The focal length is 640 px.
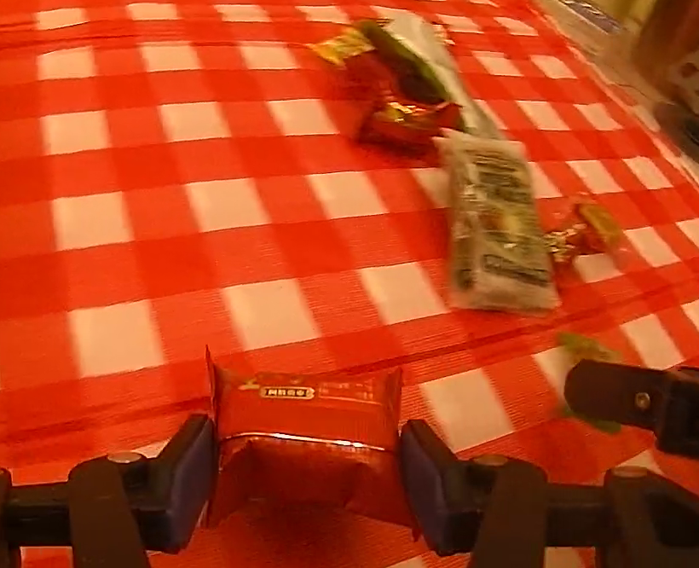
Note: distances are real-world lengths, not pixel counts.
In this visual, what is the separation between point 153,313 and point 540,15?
42.9 cm

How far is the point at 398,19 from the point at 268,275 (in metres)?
0.184

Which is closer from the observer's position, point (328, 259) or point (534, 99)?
point (328, 259)

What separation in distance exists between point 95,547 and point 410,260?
204 mm

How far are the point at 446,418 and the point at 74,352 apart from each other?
0.418ft

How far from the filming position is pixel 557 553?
0.192m

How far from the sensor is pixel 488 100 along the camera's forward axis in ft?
1.230

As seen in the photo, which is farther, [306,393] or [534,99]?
[534,99]

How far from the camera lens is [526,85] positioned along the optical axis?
404 millimetres

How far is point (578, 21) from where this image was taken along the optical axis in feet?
1.561

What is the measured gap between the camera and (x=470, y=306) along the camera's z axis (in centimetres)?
25.3

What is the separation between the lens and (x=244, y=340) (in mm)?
214

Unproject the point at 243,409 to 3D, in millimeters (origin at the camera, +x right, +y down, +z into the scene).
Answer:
(-25, 30, 148)

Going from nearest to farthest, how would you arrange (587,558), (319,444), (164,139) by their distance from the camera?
(319,444)
(587,558)
(164,139)

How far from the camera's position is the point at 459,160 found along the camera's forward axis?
0.272 meters

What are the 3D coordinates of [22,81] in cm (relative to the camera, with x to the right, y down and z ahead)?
(-15.9, -10.0, 27.1)

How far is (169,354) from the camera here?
0.665 ft

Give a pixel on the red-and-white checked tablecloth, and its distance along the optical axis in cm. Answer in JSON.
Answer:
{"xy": [123, 180], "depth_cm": 24.8}

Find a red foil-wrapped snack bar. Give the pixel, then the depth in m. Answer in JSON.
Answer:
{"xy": [305, 436], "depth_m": 0.143}
